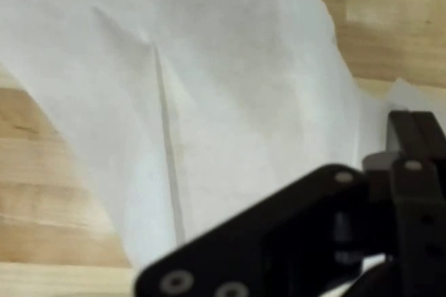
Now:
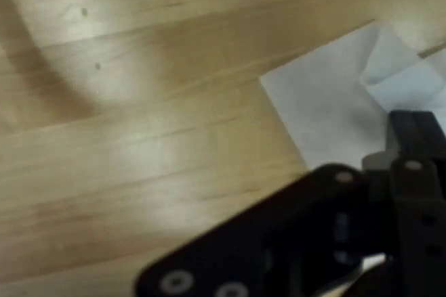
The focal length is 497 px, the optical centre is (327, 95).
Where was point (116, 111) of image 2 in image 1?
out of view
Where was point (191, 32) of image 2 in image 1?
out of view
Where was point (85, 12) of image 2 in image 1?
out of view
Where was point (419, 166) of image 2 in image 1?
on the gripper
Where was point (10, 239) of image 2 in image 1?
out of view
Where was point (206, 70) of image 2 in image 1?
out of view
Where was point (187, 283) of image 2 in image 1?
on the gripper
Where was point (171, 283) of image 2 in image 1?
on the gripper
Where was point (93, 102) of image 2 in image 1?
out of view
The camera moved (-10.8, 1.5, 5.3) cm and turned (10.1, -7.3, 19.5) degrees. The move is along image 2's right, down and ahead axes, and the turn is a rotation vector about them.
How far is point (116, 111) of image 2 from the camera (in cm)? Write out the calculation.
Same point in image 1: out of view, so can't triangulate
Depth by eye ≈ 17.3 cm
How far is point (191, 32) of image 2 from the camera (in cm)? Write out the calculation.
Same point in image 1: out of view, so can't triangulate
Depth by eye ≈ 17.0 cm
